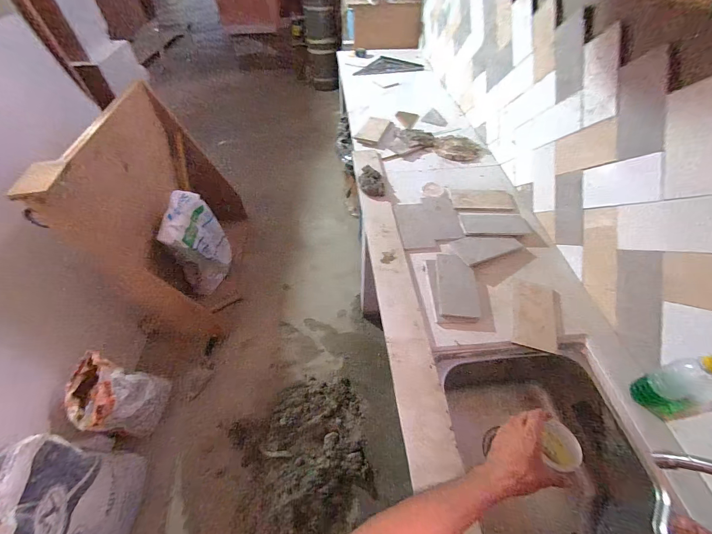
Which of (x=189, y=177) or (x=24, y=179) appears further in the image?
(x=189, y=177)

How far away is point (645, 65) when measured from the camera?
0.63m

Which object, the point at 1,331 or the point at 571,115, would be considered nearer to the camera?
the point at 571,115

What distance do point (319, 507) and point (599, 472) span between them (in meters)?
0.95

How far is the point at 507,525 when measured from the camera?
0.72 meters

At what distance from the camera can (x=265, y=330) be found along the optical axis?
172.9 centimetres

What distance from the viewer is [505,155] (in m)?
1.18

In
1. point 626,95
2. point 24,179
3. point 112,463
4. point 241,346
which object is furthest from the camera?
point 241,346

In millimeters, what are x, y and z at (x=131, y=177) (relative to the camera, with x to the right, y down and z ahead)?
(-1047, -417, 1430)

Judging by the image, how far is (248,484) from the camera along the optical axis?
1.21m

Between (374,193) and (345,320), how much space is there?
0.89 m

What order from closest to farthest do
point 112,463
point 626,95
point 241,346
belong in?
point 626,95
point 112,463
point 241,346

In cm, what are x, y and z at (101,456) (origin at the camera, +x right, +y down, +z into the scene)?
(-86.7, 64.6, 104.3)

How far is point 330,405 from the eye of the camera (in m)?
1.40

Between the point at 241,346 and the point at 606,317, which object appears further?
the point at 241,346

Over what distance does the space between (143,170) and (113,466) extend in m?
1.25

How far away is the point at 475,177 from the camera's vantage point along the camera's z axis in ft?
3.75

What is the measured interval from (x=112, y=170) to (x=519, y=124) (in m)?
1.66

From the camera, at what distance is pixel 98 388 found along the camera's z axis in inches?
42.17

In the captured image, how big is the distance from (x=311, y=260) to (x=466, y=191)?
116.6 centimetres

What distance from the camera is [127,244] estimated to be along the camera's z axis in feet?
5.00

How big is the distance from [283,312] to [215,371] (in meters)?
0.48

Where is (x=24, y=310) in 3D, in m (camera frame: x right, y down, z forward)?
(-1.292, 0.168, 1.196)
